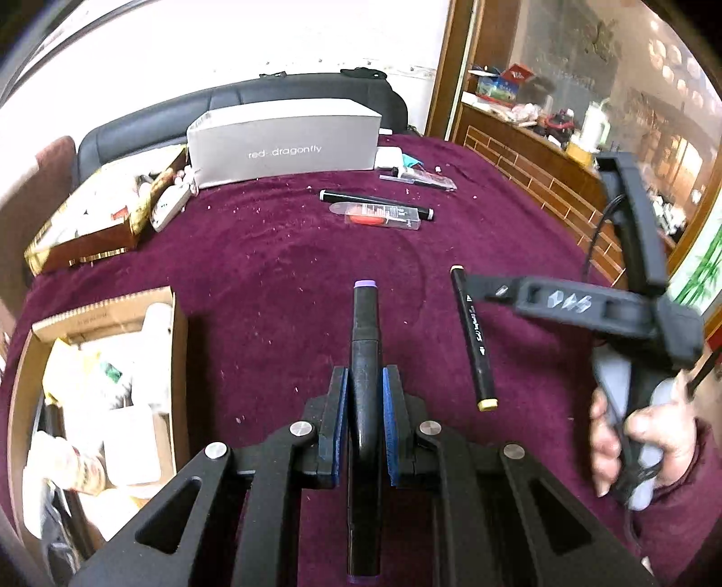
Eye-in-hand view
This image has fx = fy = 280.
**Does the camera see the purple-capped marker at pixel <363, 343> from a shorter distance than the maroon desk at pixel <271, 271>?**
Yep.

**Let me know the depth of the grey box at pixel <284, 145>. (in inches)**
Estimated at 13.4in.

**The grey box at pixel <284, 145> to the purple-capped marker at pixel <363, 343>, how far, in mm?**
Approximately 349mm.

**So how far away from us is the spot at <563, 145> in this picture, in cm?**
The camera is 68.7cm from the spot at <563, 145>.

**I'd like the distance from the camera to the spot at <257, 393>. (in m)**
Looks like 0.175m.

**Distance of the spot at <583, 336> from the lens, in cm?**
It's roughly 24.4cm from the lens.

